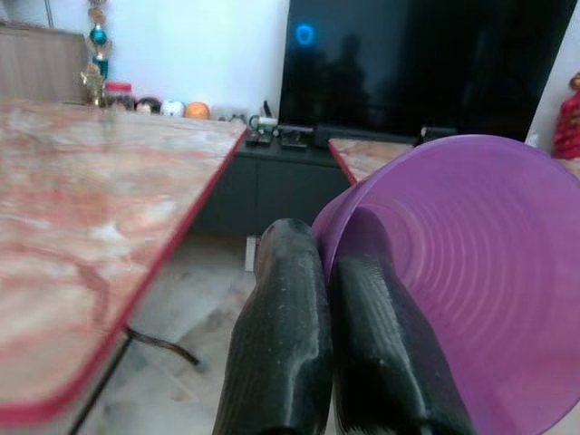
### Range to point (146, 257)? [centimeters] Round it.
about 36 cm

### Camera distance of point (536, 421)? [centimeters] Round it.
about 9 cm

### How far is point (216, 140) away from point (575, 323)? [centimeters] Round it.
about 79 cm

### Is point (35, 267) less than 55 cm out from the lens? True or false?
true

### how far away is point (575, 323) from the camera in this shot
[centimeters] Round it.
about 10 cm

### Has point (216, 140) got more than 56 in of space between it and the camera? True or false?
false

